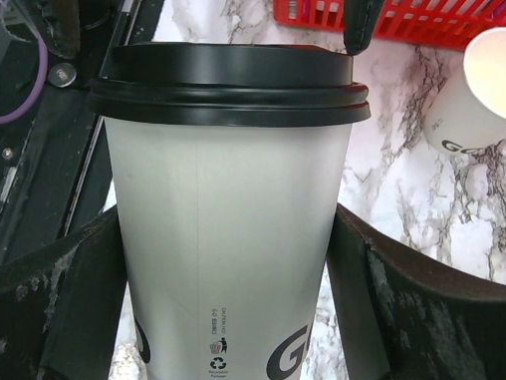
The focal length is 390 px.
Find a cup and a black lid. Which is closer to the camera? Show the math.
Cup: pixel (504, 90), depth ≈ 36.2 cm
Black lid: pixel (165, 84), depth ≈ 9.2 cm
Compare the depths: 9.2 < 36.2
Closer to the camera: black lid
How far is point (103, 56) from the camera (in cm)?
43.9
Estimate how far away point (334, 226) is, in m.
0.13
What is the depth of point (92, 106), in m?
0.10
